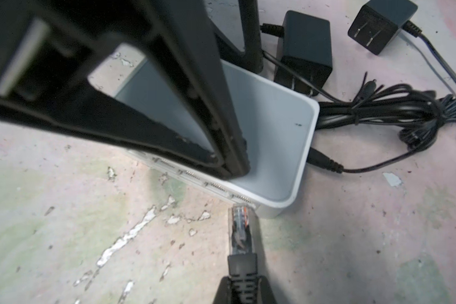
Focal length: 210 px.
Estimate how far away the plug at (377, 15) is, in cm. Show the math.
Physical size ≈ 3.6 cm
Endpoints: (363, 5), (398, 32)
Size in pixels = √((398 − 363)² + (32 − 5)²) = 44 px
Depth = focal length × physical size / size in pixels = 210 × 3.6 / 44 = 17.2 cm
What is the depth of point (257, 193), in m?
0.098
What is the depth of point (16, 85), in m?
0.048
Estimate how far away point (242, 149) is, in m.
0.080
